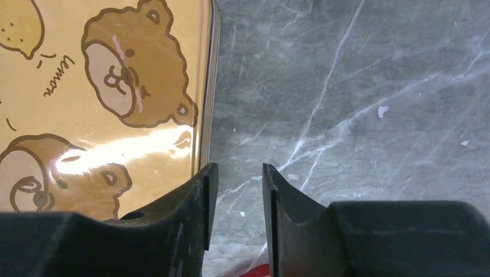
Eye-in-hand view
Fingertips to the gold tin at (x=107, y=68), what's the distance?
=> 0.086 meters.
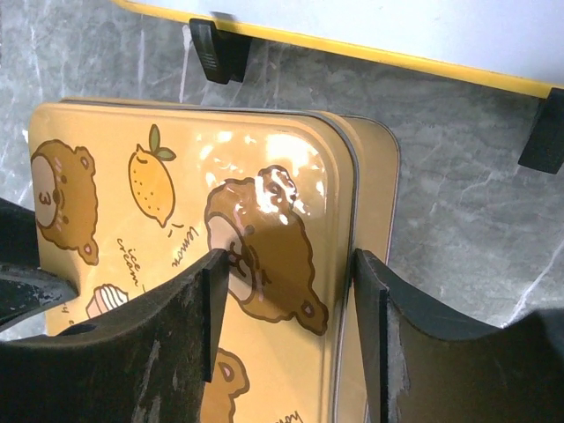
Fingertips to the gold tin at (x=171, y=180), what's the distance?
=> 0.058 meters.
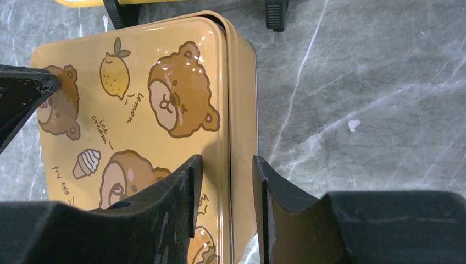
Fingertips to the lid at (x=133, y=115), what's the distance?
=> 0.080 meters.
